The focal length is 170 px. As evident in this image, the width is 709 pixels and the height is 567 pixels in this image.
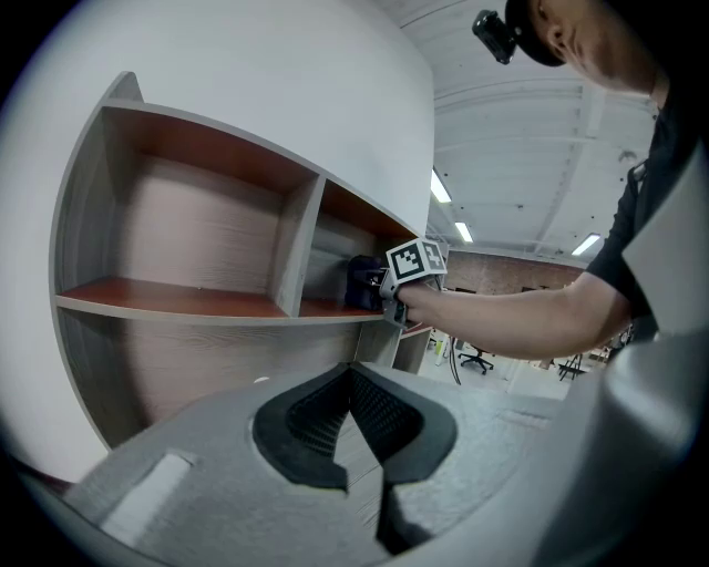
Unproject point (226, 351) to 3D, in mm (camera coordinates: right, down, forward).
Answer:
(-255, 142, 276)

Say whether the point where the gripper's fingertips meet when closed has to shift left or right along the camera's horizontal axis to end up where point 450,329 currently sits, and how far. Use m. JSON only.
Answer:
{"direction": "right", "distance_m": 0.153}

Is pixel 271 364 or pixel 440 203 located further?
pixel 440 203

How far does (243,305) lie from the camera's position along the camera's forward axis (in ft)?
0.71

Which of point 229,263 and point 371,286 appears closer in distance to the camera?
point 229,263

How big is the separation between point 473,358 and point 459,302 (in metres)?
3.30

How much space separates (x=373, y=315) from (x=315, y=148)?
15.93 inches

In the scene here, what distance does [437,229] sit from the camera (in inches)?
170.56

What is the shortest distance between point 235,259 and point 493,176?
10.444 feet

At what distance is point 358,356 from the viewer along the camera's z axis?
0.53 meters

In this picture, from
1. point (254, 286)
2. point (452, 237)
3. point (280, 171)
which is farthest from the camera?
point (452, 237)

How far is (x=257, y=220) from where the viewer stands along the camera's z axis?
0.931 ft

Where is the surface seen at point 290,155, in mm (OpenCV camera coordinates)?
(-80, -162, 177)

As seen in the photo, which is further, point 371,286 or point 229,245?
point 371,286

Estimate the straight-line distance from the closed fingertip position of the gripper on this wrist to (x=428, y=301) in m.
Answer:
0.21

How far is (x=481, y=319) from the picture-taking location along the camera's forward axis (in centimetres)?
21.1

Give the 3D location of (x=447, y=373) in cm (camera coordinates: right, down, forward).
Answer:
(145.5, 143.6, 220.7)

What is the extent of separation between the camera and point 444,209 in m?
3.22

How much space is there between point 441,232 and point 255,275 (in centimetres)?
512.3

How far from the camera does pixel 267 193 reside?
0.28 m

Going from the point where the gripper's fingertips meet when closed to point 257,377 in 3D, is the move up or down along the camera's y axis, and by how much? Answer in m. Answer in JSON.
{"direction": "down", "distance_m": 0.170}

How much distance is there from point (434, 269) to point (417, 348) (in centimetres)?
50.2

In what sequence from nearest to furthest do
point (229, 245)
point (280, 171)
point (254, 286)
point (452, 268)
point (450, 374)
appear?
point (280, 171), point (229, 245), point (254, 286), point (450, 374), point (452, 268)

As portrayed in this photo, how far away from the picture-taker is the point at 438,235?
457.0cm

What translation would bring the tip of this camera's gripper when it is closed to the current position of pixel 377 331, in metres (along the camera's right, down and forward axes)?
(0.064, 0.097, 0.376)

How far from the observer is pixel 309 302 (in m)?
0.34

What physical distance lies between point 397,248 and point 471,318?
6.64 inches
